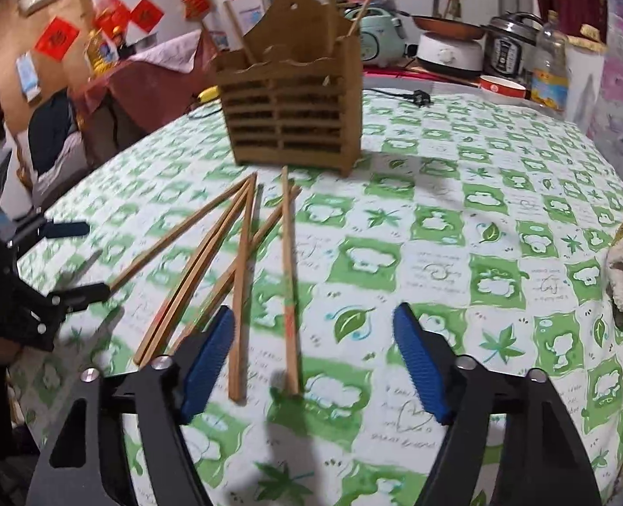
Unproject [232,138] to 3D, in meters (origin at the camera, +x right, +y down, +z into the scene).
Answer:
(-0.091, -0.130, 0.280)

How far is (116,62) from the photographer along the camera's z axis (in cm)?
96.3

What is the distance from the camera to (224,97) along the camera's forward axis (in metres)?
0.243

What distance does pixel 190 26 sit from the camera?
6.283 feet

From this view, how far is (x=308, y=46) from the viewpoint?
22.4 centimetres

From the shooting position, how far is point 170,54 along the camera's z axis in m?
1.183

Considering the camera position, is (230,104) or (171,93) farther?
(171,93)

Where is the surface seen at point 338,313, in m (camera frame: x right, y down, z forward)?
(0.015, 0.036, 0.155)

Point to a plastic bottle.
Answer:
(548, 72)

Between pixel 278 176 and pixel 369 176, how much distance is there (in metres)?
0.093

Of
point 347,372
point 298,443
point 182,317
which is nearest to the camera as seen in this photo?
point 298,443

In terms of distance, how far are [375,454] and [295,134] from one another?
0.263m

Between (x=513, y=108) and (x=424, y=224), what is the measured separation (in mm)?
484

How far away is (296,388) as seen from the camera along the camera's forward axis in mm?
126

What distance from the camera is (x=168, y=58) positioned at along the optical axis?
46.63 inches

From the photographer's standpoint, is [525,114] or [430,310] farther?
[525,114]

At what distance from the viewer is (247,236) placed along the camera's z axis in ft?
0.674

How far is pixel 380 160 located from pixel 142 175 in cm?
33.3
